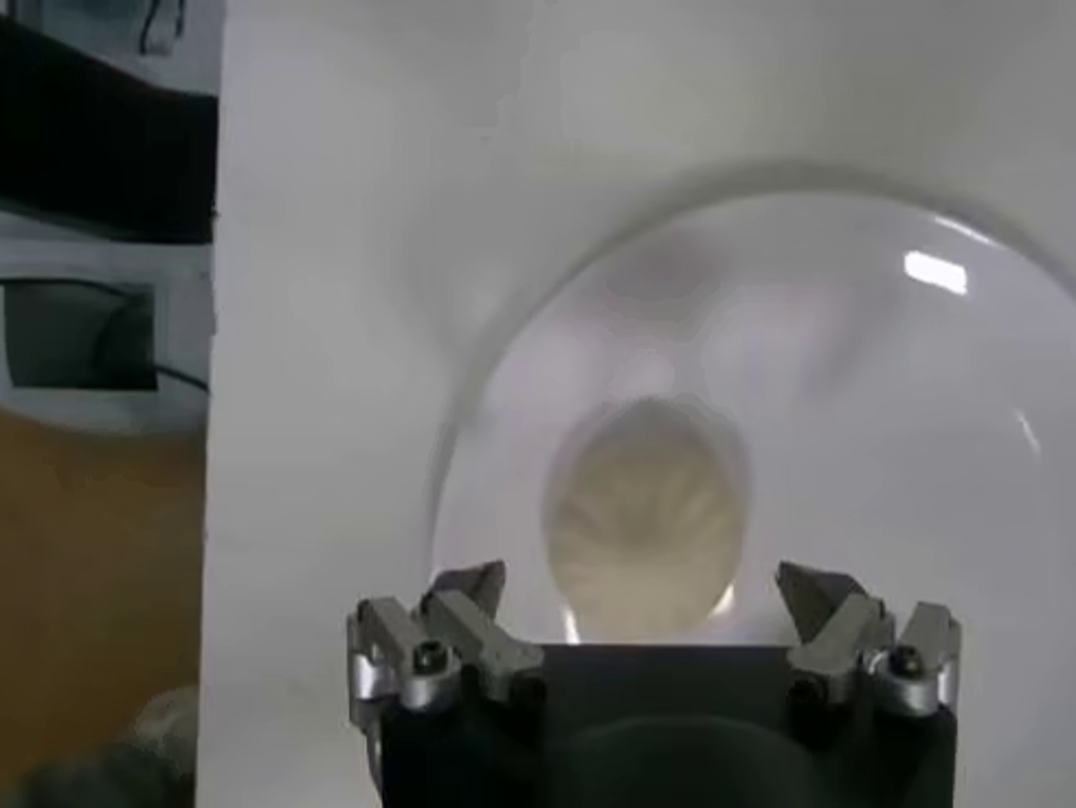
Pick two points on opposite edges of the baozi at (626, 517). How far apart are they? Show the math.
Actual size ≈ 8.6 cm
Endpoints: (543, 517), (747, 517)
Apparent size = 747 − 543 = 204 px
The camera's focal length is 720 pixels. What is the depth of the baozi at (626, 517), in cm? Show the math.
Depth = focal length × actual size ÷ apparent size = 720 × 8.6 ÷ 204 = 30.4 cm
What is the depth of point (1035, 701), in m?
0.308
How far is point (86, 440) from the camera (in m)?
1.005
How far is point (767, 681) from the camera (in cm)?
14.8
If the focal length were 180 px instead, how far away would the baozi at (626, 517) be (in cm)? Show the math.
Depth = focal length × actual size ÷ apparent size = 180 × 8.6 ÷ 204 = 7.6 cm
